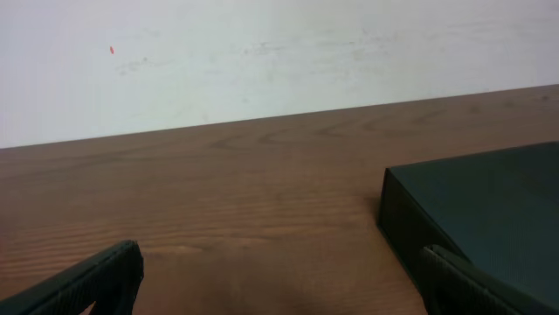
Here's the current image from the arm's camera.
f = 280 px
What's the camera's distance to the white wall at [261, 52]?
543 mm

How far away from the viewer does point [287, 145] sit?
505 mm

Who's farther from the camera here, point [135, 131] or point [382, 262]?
Point [135, 131]

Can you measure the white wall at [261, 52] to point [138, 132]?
308 mm

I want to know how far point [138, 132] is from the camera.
599 mm

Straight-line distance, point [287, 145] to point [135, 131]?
336 mm

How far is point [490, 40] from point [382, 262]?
578 mm

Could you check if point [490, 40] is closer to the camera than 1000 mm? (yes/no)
Yes

